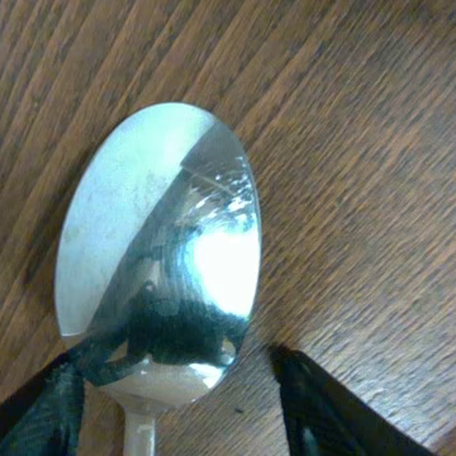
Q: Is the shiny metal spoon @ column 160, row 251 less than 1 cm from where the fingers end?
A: Nope.
